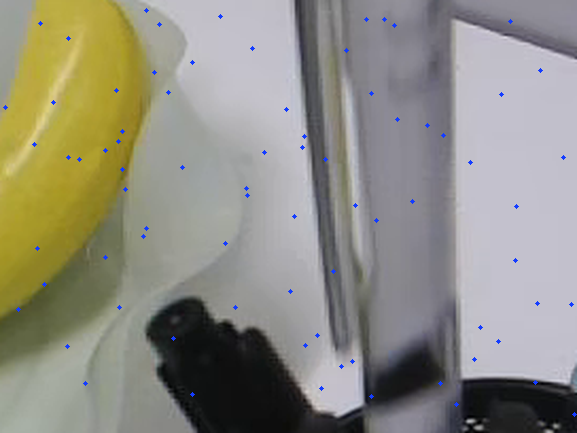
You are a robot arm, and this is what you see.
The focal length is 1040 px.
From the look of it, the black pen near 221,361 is 12.8 centimetres from the camera.
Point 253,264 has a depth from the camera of 30.3 centimetres.
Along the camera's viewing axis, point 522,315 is 27.1 centimetres out.
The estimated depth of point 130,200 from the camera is 28.9 centimetres.
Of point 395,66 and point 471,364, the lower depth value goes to point 395,66.
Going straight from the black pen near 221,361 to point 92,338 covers 16.6 centimetres.
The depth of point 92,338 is 28.8 centimetres.
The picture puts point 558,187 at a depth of 29.9 centimetres.
